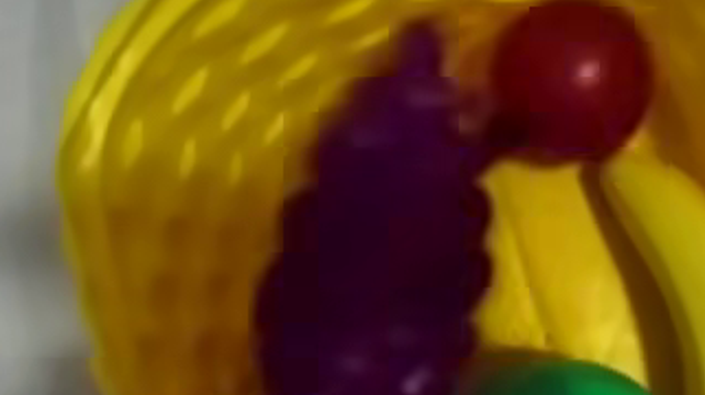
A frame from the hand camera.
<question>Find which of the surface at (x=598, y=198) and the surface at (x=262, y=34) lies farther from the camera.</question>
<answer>The surface at (x=598, y=198) is further.</answer>
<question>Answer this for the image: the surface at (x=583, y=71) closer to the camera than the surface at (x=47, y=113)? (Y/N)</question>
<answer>Y</answer>
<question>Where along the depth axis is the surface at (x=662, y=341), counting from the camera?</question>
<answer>241 mm from the camera.</answer>
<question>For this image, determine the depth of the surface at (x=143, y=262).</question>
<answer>Close to 195 mm.</answer>
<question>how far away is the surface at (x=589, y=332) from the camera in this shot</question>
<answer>It's 249 mm away.</answer>
